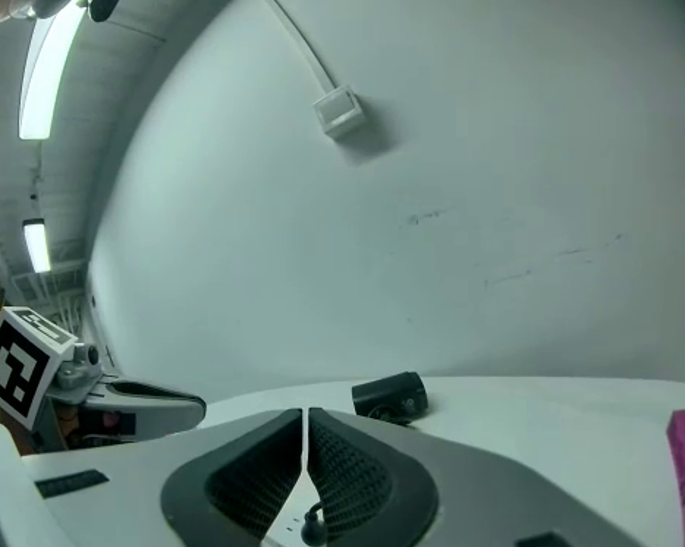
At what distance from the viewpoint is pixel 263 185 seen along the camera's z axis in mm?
539

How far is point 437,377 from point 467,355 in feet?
0.242

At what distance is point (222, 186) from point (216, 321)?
463 millimetres

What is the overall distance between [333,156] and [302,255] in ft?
0.772

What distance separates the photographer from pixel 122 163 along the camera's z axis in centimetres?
91.0

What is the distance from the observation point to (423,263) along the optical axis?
42.7 cm

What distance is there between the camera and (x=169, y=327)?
87.6cm

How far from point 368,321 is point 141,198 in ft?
4.016

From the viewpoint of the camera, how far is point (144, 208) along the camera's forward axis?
827 mm

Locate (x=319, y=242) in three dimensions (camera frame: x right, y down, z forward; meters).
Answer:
(-0.052, -0.071, 0.504)

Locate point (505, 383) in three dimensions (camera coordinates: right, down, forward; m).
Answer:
(0.293, 0.181, 0.326)

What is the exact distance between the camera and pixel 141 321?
1.051 meters

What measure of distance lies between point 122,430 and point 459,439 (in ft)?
1.253

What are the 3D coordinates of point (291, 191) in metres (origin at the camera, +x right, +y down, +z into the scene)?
(-0.119, -0.200, 0.513)

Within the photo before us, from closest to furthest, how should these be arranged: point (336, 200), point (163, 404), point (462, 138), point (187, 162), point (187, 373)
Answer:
point (163, 404), point (462, 138), point (336, 200), point (187, 162), point (187, 373)

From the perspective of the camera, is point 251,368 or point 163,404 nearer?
point 163,404

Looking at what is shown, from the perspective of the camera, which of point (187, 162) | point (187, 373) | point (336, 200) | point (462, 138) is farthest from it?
point (187, 373)

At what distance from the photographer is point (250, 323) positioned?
626 millimetres

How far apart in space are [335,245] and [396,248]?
132 mm

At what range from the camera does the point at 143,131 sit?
0.771 meters

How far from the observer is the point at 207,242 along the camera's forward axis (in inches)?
25.79

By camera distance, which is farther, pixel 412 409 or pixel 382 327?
pixel 382 327
